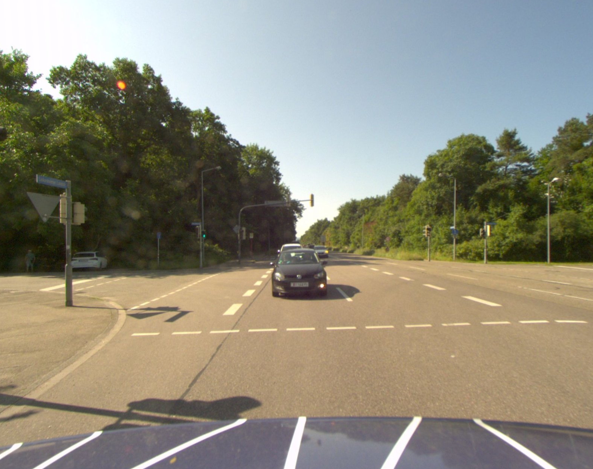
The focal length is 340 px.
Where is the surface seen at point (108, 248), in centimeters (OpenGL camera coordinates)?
(-1775, -137, -3248)

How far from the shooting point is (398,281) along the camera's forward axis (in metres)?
14.4

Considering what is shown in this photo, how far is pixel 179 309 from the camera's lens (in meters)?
9.28

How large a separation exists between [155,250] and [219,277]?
51.0 feet

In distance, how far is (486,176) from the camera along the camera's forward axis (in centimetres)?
4498

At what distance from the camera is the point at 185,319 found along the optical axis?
7.96 m

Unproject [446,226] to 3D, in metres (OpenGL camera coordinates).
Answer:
(17.59, 0.87, -39.55)

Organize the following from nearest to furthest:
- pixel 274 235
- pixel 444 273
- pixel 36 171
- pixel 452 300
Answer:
1. pixel 452 300
2. pixel 444 273
3. pixel 36 171
4. pixel 274 235

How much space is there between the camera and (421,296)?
1019 centimetres

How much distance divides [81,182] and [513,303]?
2931 centimetres

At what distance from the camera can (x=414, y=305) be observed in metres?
8.81

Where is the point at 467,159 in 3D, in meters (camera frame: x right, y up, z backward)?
(22.31, 9.74, -44.39)

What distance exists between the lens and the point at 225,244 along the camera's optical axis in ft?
135

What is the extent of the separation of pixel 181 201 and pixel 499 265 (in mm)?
36103

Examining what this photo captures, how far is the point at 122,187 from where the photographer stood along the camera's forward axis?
34530 mm

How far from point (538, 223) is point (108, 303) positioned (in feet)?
124

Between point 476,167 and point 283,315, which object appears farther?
point 476,167

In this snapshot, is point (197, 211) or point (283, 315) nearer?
point (283, 315)

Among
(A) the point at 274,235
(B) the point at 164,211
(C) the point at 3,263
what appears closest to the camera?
(C) the point at 3,263

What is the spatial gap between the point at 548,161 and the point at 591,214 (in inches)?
668

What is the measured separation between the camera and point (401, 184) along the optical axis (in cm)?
6014

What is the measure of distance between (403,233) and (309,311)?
164 feet

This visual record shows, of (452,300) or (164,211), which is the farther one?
(164,211)
